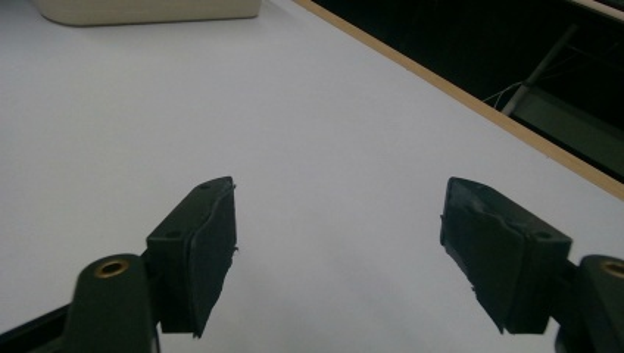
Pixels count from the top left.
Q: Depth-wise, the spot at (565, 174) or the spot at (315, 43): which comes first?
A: spot at (565, 174)
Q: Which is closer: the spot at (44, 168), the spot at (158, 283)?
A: spot at (158, 283)
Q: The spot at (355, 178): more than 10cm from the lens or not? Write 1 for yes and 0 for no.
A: 1
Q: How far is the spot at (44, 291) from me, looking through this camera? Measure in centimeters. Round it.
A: 14
